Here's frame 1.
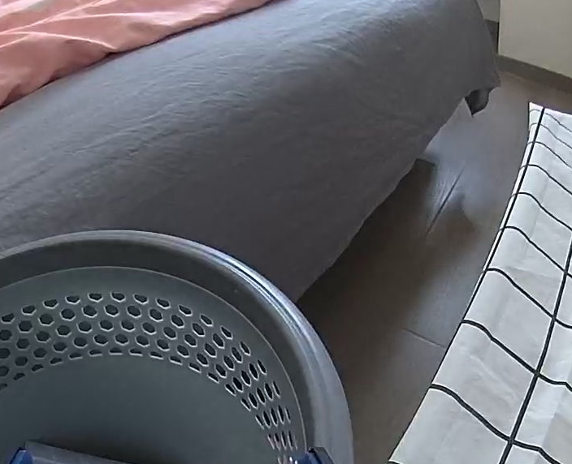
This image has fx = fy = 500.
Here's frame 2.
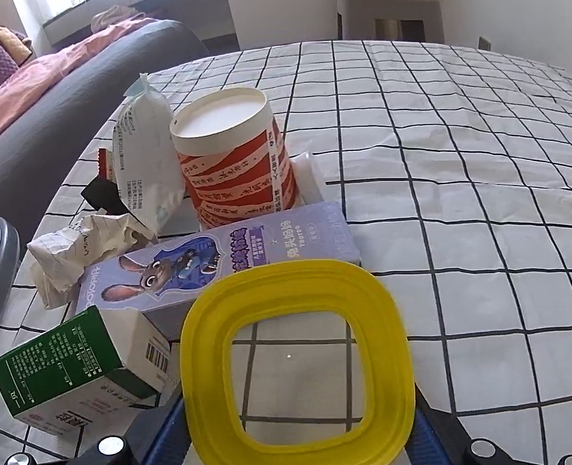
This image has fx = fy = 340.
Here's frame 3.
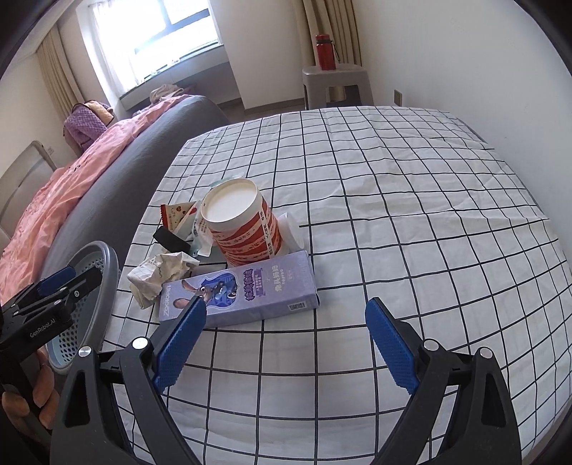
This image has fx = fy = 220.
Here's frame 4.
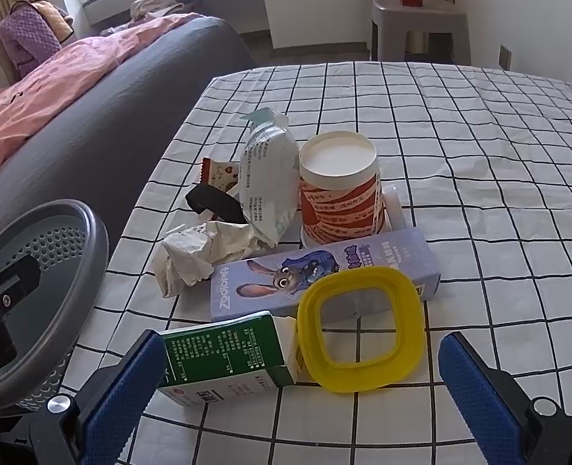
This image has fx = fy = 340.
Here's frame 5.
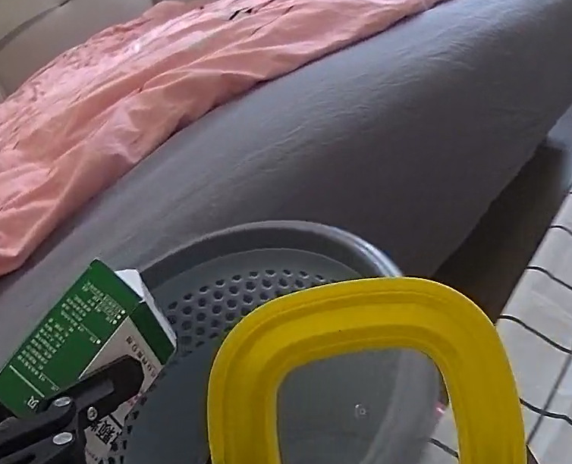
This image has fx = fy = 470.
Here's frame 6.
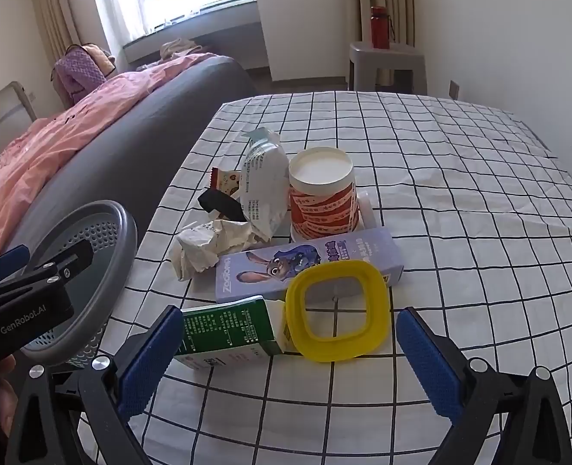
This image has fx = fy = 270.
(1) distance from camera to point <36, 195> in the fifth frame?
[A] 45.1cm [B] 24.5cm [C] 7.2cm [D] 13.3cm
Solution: [A] 45.1cm
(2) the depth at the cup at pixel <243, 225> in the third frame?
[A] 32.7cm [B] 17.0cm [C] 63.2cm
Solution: [B] 17.0cm
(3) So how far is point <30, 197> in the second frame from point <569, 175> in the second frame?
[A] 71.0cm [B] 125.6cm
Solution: [A] 71.0cm
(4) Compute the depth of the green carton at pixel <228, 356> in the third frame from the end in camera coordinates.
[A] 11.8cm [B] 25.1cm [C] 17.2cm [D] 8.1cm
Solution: [C] 17.2cm
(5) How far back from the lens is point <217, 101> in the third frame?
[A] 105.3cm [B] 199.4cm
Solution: [B] 199.4cm
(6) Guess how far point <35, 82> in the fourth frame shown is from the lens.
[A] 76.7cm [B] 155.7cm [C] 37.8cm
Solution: [A] 76.7cm
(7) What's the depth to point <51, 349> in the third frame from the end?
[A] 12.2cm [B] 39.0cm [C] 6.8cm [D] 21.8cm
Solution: [D] 21.8cm
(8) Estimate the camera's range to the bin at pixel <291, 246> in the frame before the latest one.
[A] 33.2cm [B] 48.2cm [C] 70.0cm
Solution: [A] 33.2cm
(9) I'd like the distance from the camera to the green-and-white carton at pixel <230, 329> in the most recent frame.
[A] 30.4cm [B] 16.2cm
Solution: [B] 16.2cm
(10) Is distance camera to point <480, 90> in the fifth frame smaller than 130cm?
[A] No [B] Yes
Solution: [B] Yes
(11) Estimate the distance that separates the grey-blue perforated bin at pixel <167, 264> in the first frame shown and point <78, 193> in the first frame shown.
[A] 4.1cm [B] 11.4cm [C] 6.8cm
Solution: [B] 11.4cm
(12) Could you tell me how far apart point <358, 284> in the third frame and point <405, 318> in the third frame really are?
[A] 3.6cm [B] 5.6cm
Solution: [B] 5.6cm
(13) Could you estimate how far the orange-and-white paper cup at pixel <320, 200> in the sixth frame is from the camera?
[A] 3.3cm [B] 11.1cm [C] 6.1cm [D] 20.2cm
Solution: [D] 20.2cm
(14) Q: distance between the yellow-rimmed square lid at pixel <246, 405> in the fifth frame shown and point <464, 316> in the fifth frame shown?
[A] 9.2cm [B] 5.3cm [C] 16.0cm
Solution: [B] 5.3cm
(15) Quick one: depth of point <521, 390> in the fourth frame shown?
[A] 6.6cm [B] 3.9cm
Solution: [A] 6.6cm
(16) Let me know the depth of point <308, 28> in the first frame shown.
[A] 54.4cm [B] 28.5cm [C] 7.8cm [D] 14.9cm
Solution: [A] 54.4cm
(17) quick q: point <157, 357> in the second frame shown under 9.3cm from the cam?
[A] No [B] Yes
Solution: [A] No
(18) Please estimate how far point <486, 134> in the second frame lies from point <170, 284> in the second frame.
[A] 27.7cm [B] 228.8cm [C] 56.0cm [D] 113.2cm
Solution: [A] 27.7cm
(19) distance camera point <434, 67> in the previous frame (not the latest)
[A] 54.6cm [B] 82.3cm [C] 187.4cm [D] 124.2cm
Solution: [A] 54.6cm
